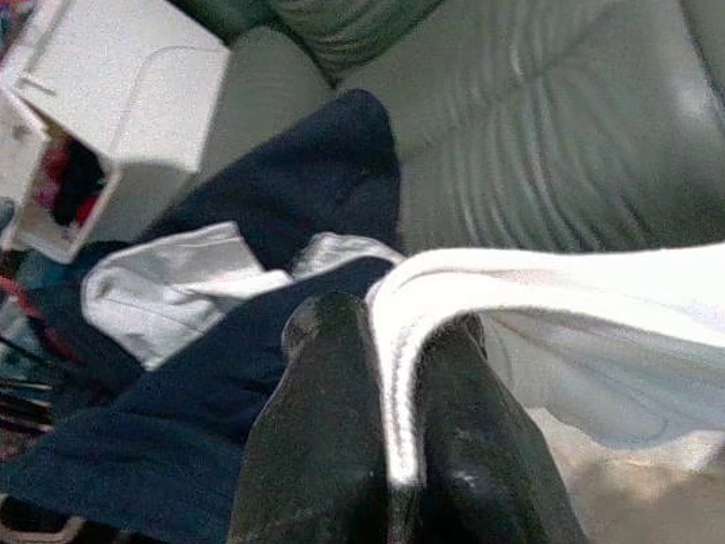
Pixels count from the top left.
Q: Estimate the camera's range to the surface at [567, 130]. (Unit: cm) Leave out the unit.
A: 50.2
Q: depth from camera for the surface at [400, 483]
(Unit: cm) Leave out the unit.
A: 6.4
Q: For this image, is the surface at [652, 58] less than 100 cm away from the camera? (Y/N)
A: Y
